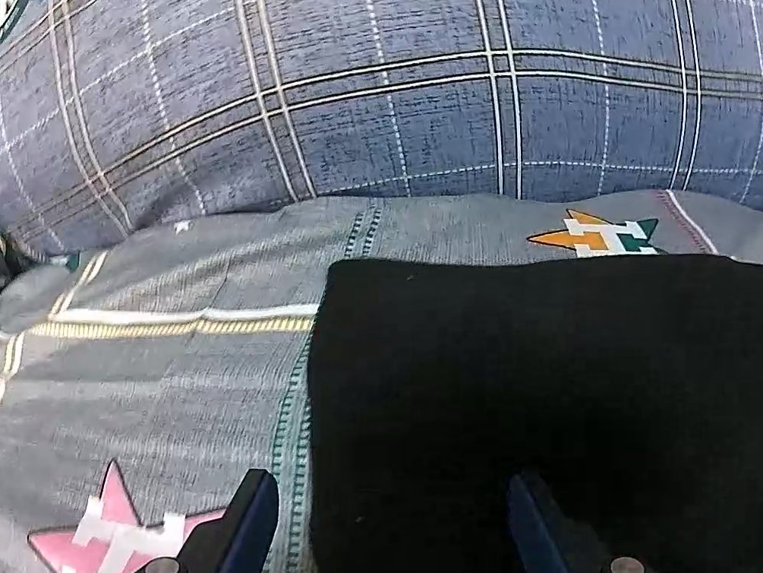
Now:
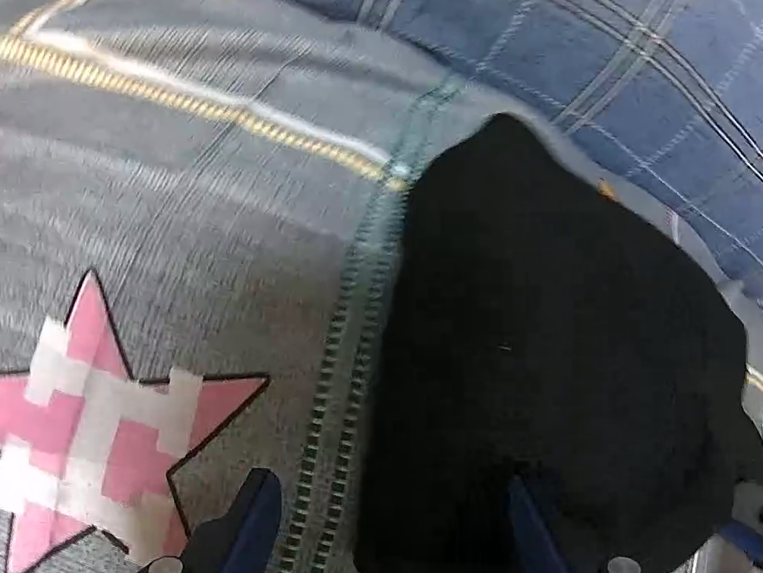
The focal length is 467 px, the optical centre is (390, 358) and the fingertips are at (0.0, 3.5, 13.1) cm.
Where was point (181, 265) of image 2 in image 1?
[166, 443]
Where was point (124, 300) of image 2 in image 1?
[133, 474]
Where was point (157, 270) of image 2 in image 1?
[152, 450]
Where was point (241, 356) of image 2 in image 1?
[211, 494]
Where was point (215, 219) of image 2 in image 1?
[186, 405]
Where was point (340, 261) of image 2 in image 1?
[278, 406]
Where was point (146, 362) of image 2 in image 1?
[149, 513]
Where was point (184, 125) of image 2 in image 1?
[164, 345]
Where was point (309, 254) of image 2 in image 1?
[253, 409]
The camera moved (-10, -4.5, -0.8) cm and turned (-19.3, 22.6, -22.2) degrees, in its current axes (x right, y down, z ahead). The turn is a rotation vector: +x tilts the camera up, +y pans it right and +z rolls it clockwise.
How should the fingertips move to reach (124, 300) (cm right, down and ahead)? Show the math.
Match in image 1: (133, 474)
Lens distortion: too large to triangulate
Depth by eye ≈ 14.0 cm
Right of the camera ≈ -9.1 cm
Down from the camera ≈ -2.0 cm
From the fingertips = (right, down, depth) - fingertips = (-9.1, -2.0, 14.0) - (0.0, 3.5, 13.1) = (-9.1, -5.5, 0.9) cm
If I closed now, would that point be between the fingertips? no
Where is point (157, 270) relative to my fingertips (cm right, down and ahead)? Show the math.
Match in image 1: (152, 450)
Lens distortion: too large to triangulate
Depth by eye ≈ 14.7 cm
Right of the camera ≈ -8.2 cm
Down from the camera ≈ -3.0 cm
From the fingertips = (right, down, depth) - fingertips = (-8.2, -3.0, 14.7) - (0.0, 3.5, 13.1) = (-8.2, -6.5, 1.6) cm
If I closed now, would that point be between the fingertips? no
